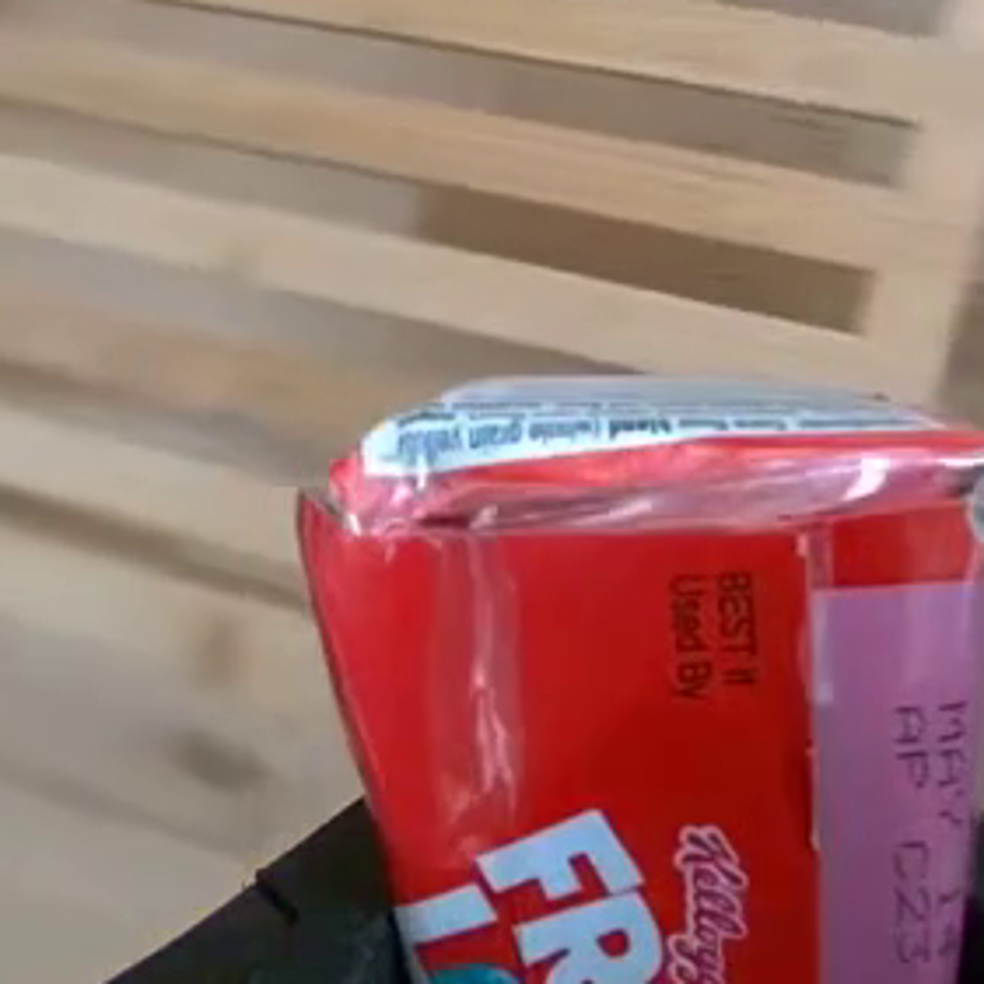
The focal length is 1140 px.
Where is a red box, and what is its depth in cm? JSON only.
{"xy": [649, 835], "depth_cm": 6.9}
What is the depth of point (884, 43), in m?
0.204
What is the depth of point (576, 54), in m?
0.216
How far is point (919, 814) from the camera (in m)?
0.069
